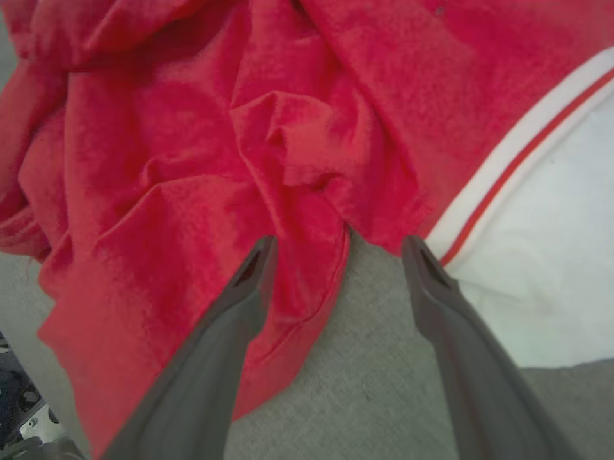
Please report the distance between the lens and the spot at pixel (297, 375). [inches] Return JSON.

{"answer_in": 5.2}

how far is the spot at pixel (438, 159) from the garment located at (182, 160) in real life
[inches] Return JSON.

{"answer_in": 4.3}

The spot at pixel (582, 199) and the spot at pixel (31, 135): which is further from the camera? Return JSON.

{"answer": "spot at pixel (31, 135)"}

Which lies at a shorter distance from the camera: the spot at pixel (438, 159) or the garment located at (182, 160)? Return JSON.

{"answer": "spot at pixel (438, 159)"}

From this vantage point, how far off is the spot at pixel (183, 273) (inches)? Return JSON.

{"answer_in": 5.1}

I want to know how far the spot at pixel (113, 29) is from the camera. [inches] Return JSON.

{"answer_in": 5.1}

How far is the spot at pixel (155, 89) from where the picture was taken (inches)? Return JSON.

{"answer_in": 5.8}

